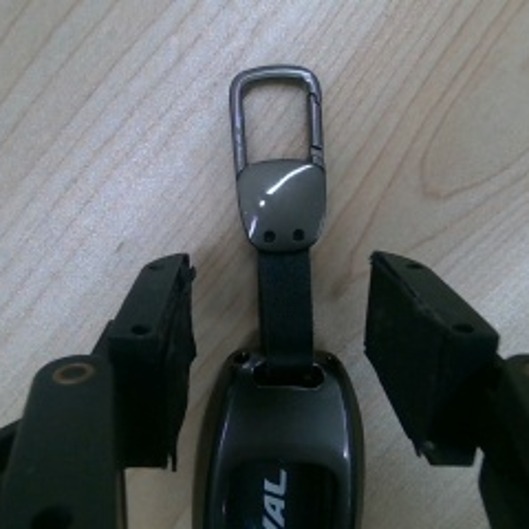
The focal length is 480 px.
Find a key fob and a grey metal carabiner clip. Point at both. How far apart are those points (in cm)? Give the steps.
Key fob: pixel (281, 444), depth ≈ 11.2 cm
Grey metal carabiner clip: pixel (281, 184), depth ≈ 11.0 cm
Offset across the image ≈ 6.0 cm
Depth offset = 11.2 - 11.0 = 0.2 cm
Total distance = sqrt(offset across the image^2 + depth offset^2) = sqrt(6.0^2 + 0.2^2) = 6.0 cm
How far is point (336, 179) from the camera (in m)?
0.118
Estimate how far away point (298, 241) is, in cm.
11.1
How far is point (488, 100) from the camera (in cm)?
11.5
